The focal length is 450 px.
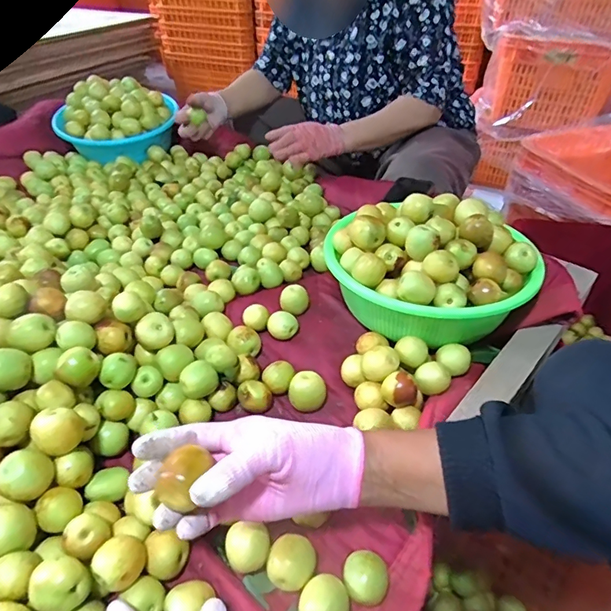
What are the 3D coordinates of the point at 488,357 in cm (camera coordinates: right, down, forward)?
(23.0, 6.6, 56.6)

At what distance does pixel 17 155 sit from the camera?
3.492 feet

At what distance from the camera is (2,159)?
3.434ft

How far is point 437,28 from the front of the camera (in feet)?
2.988

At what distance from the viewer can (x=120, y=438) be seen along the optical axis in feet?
1.563

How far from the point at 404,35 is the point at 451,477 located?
902mm

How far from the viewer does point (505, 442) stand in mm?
330

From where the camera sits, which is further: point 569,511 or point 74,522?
point 74,522

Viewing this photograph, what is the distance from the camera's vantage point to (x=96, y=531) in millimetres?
367

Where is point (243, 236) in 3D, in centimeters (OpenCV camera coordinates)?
(-10.6, -11.8, 77.5)

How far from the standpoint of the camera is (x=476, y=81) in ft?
7.180

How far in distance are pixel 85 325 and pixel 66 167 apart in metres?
0.684

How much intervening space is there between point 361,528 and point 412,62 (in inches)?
35.13

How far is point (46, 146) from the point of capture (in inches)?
42.97

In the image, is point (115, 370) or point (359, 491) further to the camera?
point (115, 370)

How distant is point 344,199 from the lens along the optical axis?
87.2cm

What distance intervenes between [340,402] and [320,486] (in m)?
0.200

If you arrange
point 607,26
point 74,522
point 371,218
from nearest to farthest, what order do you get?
point 74,522
point 371,218
point 607,26

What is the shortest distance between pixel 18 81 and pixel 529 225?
87.70 inches

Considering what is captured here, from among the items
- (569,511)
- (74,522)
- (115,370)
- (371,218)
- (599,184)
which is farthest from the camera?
(599,184)

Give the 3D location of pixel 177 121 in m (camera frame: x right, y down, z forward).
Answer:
(-0.274, -0.396, 0.970)

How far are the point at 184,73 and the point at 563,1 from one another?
1.886 meters

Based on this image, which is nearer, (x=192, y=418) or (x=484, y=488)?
(x=484, y=488)
